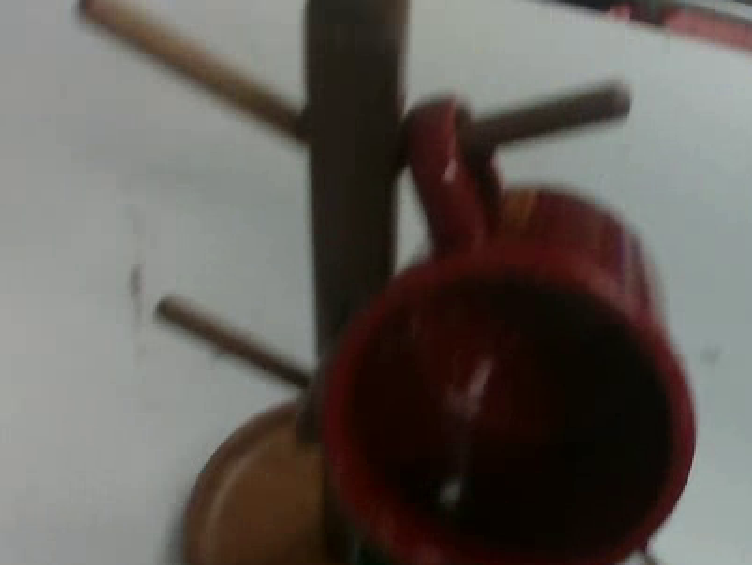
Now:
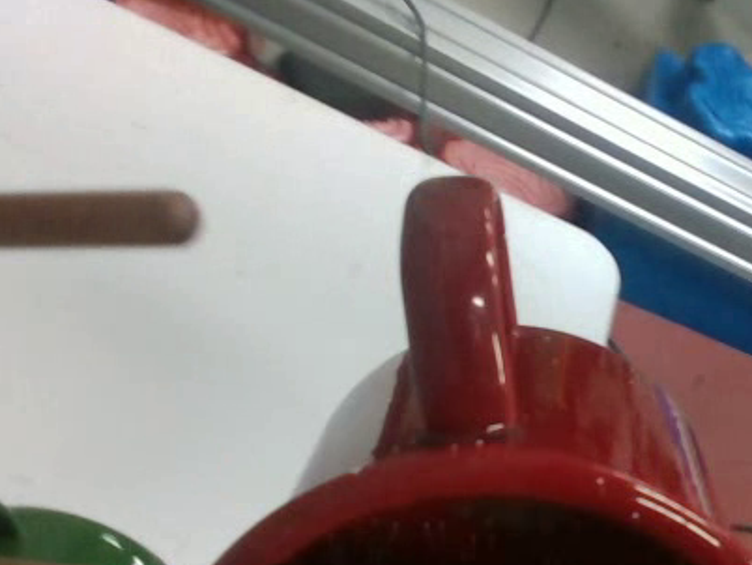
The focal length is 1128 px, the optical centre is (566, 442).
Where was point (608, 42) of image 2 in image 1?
out of view
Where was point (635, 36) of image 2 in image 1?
out of view
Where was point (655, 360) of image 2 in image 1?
out of view
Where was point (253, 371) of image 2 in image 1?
hidden
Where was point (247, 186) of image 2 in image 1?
[526, 93]
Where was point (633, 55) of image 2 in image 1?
out of view
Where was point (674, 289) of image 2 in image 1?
out of view
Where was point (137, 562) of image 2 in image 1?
hidden
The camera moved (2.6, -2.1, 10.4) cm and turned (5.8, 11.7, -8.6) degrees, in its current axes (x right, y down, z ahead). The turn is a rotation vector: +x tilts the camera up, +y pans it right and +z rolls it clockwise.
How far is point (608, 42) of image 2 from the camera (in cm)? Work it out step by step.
In image 1: out of view, so can't triangulate
Estimated depth ≈ 183.5 cm
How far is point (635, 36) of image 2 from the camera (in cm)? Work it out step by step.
In image 1: out of view, so can't triangulate
Estimated depth ≈ 187.1 cm
